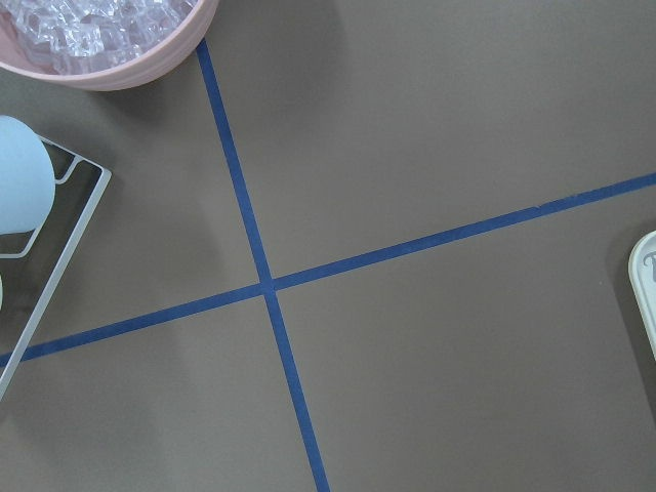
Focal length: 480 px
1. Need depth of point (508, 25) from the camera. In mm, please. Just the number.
406
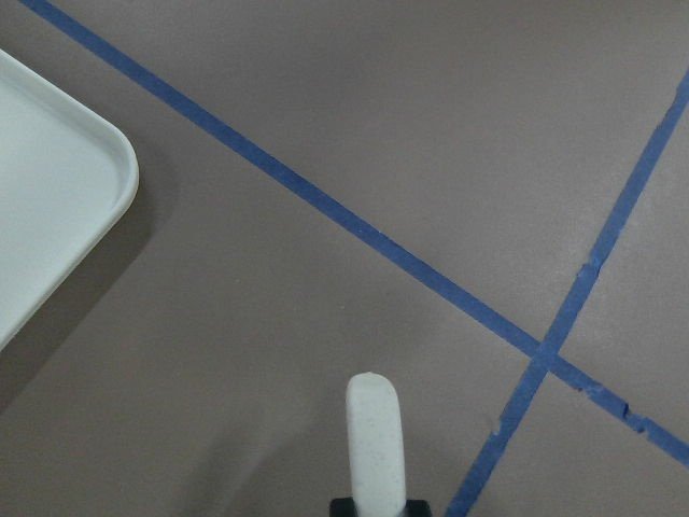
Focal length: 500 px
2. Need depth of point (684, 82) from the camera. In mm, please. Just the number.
312
